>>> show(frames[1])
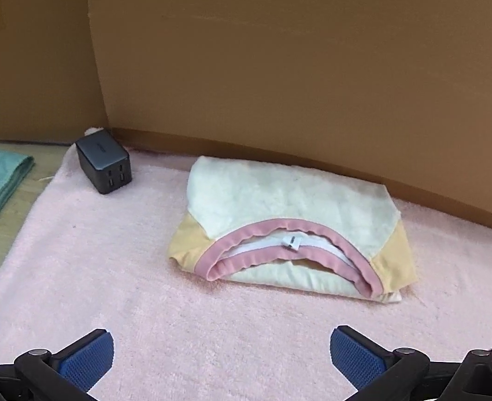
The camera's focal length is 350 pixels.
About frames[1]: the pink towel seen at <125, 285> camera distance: 0.28 m
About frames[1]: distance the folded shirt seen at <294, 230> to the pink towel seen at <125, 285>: 0.16 m
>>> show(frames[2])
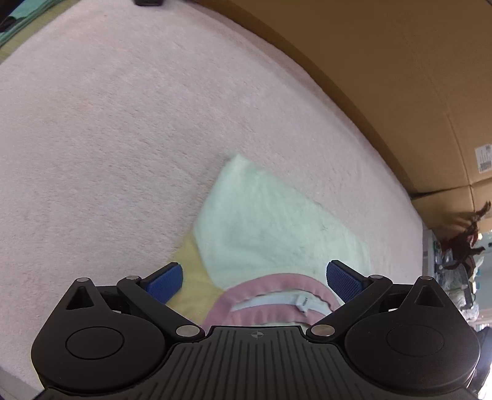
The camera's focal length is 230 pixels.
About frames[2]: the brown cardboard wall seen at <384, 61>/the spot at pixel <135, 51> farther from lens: the brown cardboard wall seen at <384, 61>
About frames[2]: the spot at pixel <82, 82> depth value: 0.15 m
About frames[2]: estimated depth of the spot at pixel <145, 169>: 0.18 m
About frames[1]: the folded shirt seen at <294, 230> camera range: 0.32 m
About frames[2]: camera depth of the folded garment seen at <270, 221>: 0.23 m
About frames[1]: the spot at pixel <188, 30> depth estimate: 0.29 m
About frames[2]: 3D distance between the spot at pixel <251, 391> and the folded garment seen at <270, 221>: 0.19 m
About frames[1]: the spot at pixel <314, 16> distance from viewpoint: 0.27 m
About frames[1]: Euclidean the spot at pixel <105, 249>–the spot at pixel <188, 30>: 0.22 m
